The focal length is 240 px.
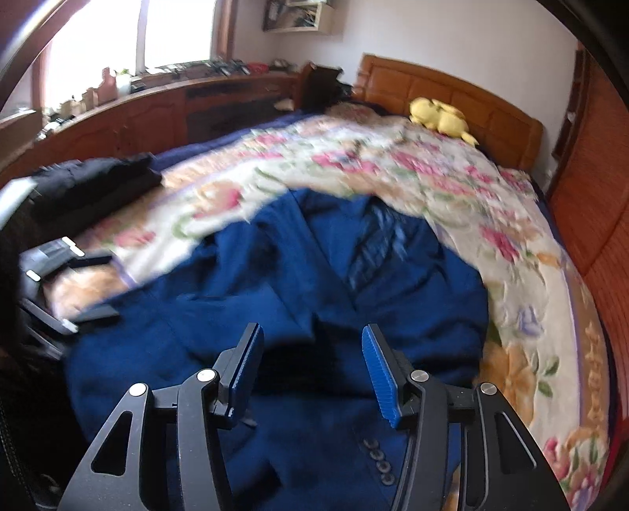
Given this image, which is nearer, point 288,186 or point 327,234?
point 327,234

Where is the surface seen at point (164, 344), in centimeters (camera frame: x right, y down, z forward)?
(-17.4, 9.0, 23.4)

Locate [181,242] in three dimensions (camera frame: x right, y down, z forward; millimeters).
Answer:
(-235, -45, 386)

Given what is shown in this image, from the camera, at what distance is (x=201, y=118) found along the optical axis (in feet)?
3.578

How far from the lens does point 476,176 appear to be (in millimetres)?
845

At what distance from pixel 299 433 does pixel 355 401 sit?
69 mm

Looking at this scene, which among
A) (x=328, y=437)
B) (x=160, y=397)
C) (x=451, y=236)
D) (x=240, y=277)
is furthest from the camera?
(x=451, y=236)

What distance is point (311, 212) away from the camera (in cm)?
47.4

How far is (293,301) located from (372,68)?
1873 millimetres

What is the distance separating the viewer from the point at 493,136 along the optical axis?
110.7 centimetres

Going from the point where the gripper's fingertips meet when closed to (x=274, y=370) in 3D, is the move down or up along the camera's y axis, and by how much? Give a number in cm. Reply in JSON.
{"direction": "down", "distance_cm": 7.0}

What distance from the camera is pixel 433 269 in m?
0.381

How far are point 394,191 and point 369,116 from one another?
1.002 m

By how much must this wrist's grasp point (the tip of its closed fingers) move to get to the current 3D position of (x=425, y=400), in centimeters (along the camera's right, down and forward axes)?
(3.3, 0.4, -6.9)

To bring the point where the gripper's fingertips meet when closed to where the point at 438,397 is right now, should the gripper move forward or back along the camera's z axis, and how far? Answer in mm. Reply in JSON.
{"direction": "back", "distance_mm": 69}

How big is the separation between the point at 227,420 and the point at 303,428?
173 mm

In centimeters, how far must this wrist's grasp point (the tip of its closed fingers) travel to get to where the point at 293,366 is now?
13.1

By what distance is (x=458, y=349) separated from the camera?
265 mm

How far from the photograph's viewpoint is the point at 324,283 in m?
0.336

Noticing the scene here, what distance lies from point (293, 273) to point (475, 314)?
0.287 metres

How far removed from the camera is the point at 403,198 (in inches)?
22.95

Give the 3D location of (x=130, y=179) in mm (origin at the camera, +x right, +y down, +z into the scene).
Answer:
(-457, -221, 447)

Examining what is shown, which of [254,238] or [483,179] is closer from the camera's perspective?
[254,238]

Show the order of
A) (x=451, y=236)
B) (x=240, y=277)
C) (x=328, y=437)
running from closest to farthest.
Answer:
(x=328, y=437) < (x=240, y=277) < (x=451, y=236)

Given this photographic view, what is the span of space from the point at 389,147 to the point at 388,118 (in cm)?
55.5

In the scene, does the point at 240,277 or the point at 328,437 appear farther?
the point at 240,277

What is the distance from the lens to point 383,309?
327mm
